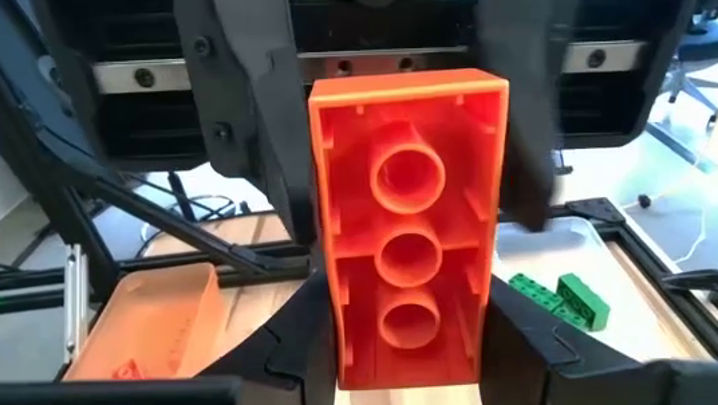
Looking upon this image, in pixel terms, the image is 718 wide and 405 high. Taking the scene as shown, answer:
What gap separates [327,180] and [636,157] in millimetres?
2889

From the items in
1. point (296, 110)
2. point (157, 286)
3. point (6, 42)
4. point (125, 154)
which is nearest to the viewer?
point (296, 110)

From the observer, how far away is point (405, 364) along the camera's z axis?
97 mm

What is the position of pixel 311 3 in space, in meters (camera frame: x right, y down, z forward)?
(-0.014, -0.060, 0.132)

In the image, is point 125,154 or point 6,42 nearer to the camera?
point 125,154

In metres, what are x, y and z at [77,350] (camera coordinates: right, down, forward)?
(-0.361, 0.189, 0.545)

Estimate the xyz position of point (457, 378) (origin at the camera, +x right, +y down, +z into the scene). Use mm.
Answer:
(22, 39, 95)

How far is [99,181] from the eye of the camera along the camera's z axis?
0.534 m

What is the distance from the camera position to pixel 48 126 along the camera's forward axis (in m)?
0.512

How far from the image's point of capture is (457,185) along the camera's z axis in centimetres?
8.5

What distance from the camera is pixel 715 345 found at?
440mm

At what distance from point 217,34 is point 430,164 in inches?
2.77

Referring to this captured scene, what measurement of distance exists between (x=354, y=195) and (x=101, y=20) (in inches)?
3.97

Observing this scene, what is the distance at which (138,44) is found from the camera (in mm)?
132

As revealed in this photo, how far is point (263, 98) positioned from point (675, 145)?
9.939ft

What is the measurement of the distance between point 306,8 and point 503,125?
0.083 m

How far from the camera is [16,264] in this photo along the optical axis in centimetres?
227.7

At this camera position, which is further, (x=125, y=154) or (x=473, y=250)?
(x=125, y=154)

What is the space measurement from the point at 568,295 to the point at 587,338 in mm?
494

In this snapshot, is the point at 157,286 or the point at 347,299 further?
the point at 157,286

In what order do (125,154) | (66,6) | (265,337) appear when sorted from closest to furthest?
(265,337) < (66,6) < (125,154)

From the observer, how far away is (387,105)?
78mm

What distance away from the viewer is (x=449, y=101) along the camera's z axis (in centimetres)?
7.8
